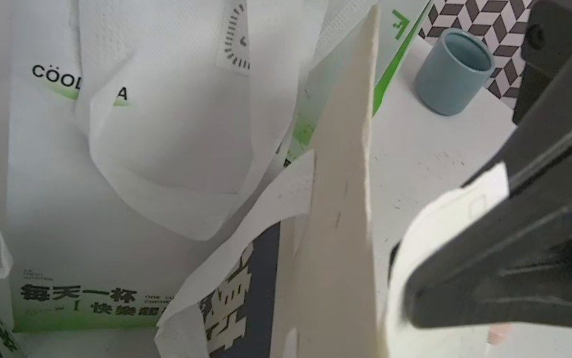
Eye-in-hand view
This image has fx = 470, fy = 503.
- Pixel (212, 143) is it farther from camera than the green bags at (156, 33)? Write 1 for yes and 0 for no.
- 1
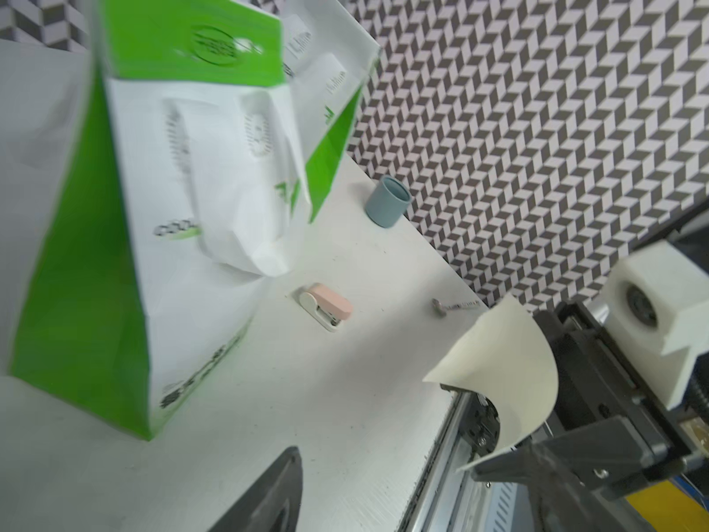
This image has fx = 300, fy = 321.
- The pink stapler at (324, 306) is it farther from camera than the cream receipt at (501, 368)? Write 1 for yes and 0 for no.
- 1
